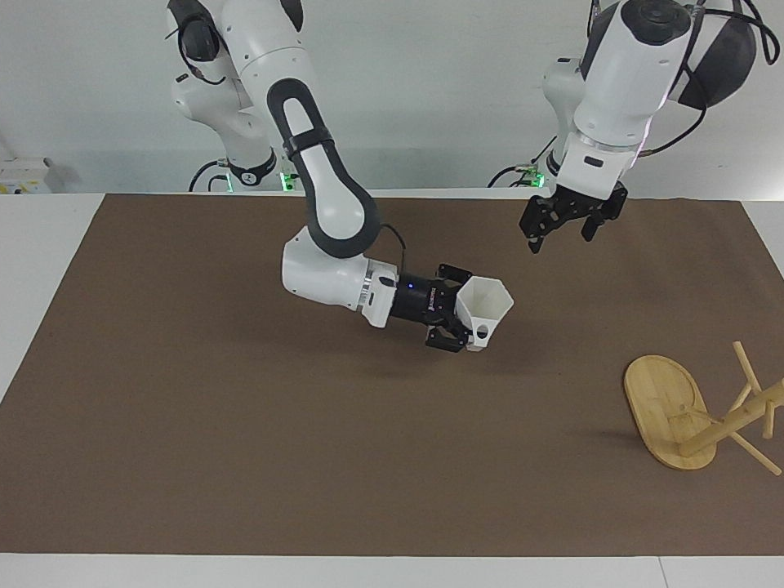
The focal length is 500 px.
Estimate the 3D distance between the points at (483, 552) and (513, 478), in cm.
12.8
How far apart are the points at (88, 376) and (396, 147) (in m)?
1.311
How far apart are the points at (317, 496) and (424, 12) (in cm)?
135.6
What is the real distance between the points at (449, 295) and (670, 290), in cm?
56.6
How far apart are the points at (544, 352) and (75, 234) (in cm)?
107.1
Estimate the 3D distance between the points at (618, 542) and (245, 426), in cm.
65.0
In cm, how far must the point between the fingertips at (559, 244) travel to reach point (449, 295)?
18.6
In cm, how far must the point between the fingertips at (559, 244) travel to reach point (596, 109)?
25.0
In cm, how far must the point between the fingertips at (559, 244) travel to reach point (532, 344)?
29.9
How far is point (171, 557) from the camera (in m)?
0.772
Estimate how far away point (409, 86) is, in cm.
168.3
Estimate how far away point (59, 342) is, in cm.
98.6
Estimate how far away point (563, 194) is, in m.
0.664
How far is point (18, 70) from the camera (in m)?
1.592
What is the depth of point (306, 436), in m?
0.886
